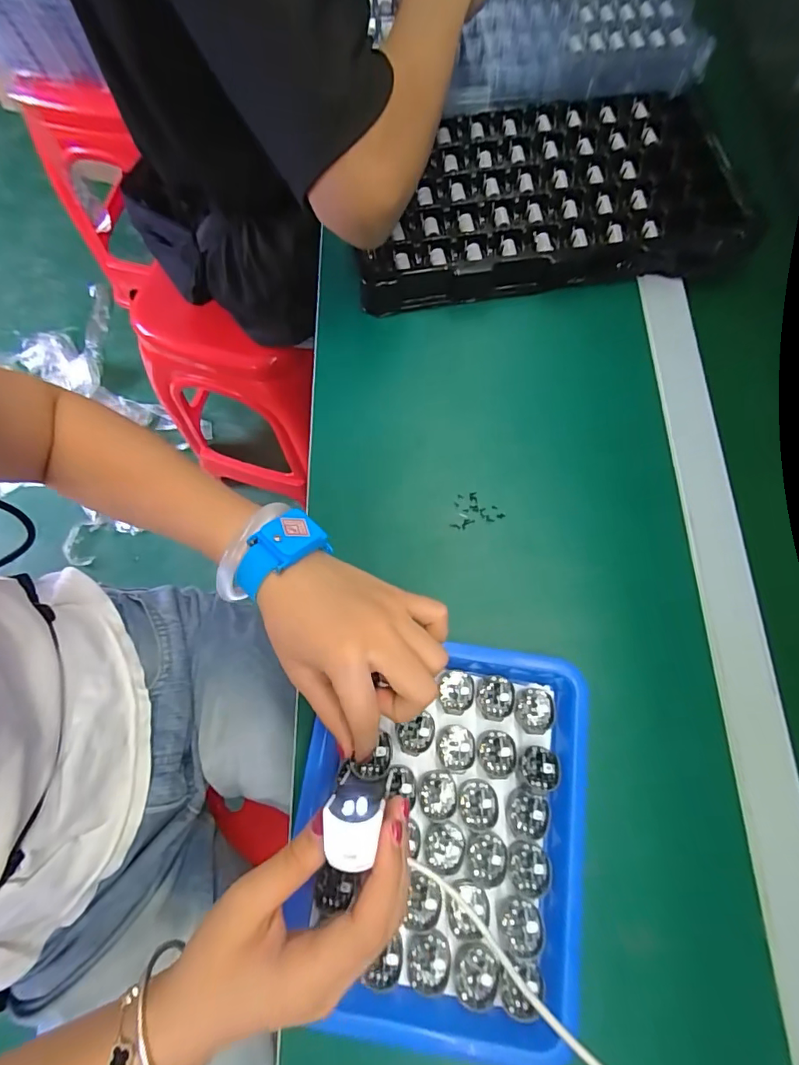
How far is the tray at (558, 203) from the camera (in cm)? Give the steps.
Edges: (359, 266), (758, 216)
Actual size ≈ 39.0 cm
Size in the image = √((758 - 359)² + (266 - 216)²) = 402 px
Focal length ≈ 470 px
Depth = focal length · actual size / size in the image = 470 · 39.0 / 402 = 45.6 cm
